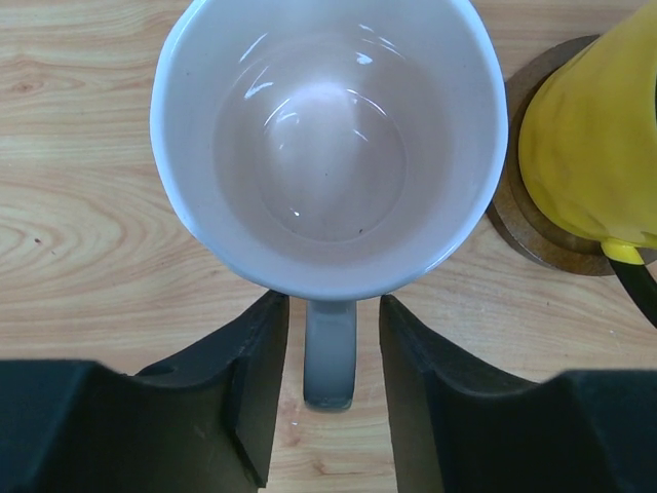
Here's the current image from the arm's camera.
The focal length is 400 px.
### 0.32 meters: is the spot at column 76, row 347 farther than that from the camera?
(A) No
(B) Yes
(A) No

